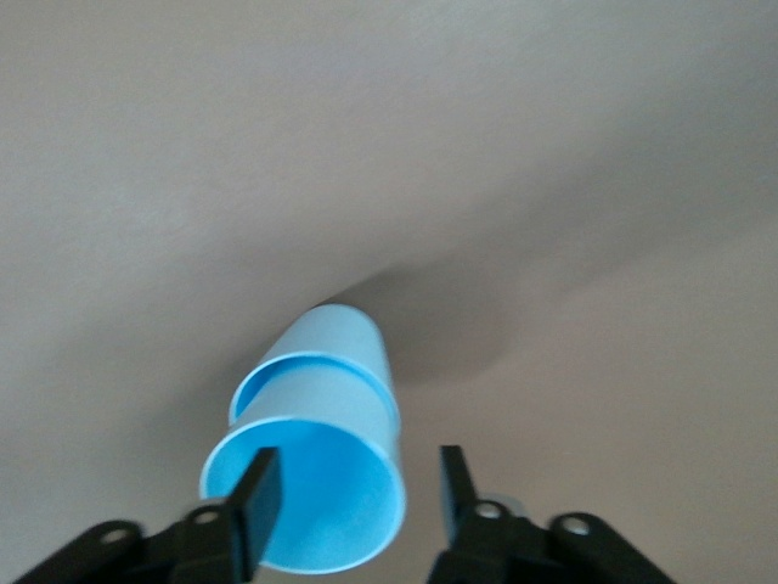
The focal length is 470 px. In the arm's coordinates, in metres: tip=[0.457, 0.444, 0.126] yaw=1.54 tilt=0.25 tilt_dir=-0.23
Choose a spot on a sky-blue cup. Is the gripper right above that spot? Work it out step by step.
Sky-blue cup: pixel (328, 517)
Going straight down, the gripper lands at: (377, 347)
Offset right in the picture ≈ -0.013 m
Offset up in the picture ≈ -0.029 m
Picture right, in the arm's axes = (cos(yaw), sin(yaw)) = (cos(1.54), sin(1.54)) = (0.031, 1.000)
Picture up, in the arm's axes = (-sin(yaw), cos(yaw)) = (-1.000, 0.031)
Move = offset right × picture right + offset up × picture up = -0.013 × (0.031, 1.000) + (-0.029) × (-1.000, 0.031) = (0.029, -0.014) m
Target = tip + move = (0.457, 0.444) + (0.029, -0.014) = (0.486, 0.430) m
Length of the move = √(0.029² + (-0.014)²) = 0.032 m
Lined up (within 0.02 m)? 0.032 ≥ 0.02, so no
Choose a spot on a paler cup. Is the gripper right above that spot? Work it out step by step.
Paler cup: pixel (339, 331)
Going straight down, the gripper lands at: (377, 347)
Offset right in the picture ≈ -0.017 m
Offset up in the picture ≈ 0.017 m
Picture right, in the arm's axes = (cos(yaw), sin(yaw)) = (cos(1.54), sin(1.54)) = (0.031, 1.000)
Picture up, in the arm's axes = (-sin(yaw), cos(yaw)) = (-1.000, 0.031)
Move = offset right × picture right + offset up × picture up = -0.017 × (0.031, 1.000) + 0.017 × (-1.000, 0.031) = (-0.018, -0.016) m
Target = tip + move = (0.457, 0.444) + (-0.018, -0.016) = (0.439, 0.428) m
Length of the move = √((-0.018)² + (-0.016)²) = 0.024 m
Lined up (within 0.02 m)? 0.024 ≥ 0.02, so no
